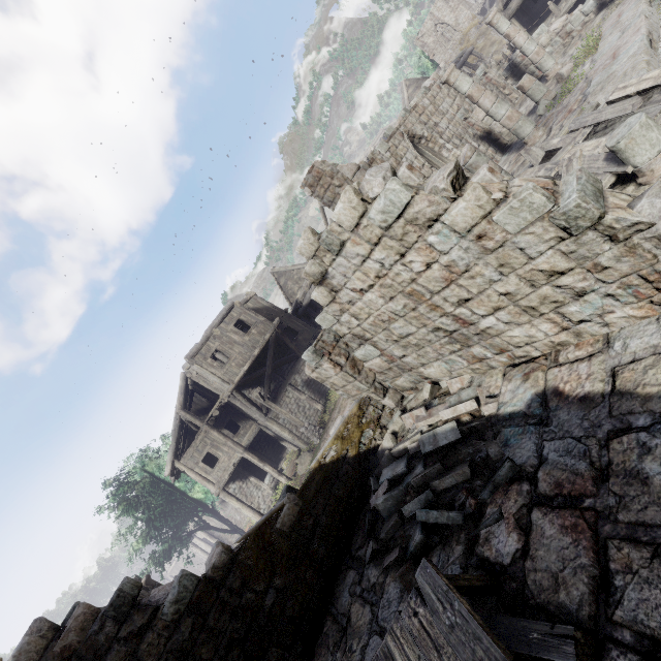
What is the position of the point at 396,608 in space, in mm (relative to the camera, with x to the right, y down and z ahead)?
(982, 4168, 4949)

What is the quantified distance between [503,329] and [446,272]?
1402 millimetres

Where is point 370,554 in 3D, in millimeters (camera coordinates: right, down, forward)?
(714, 4014, 5934)

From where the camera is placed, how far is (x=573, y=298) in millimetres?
4324

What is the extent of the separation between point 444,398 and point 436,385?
0.53 metres

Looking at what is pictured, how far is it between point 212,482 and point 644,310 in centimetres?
2262

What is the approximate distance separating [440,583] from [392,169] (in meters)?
4.85

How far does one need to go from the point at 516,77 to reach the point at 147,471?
1523 inches

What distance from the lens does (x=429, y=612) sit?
3.28m

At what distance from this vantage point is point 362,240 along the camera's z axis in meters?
5.16

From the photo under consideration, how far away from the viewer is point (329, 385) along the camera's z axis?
9.21 meters

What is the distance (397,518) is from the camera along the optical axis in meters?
5.59

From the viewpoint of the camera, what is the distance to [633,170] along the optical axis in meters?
5.57

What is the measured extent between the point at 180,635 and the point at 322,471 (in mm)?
3576

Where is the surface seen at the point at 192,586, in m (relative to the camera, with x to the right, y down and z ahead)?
(-2.43, 4.50, 5.82)

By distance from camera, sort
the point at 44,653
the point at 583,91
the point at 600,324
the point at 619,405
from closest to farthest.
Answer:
the point at 619,405 → the point at 600,324 → the point at 44,653 → the point at 583,91

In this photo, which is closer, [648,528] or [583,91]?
[648,528]

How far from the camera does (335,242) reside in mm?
5359

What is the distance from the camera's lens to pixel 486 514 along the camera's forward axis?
4.51 meters

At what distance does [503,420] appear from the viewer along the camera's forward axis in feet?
17.1

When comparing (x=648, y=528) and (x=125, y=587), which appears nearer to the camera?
(x=648, y=528)

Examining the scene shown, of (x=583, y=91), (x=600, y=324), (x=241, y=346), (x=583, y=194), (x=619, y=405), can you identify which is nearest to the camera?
(x=583, y=194)

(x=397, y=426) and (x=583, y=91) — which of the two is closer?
(x=397, y=426)
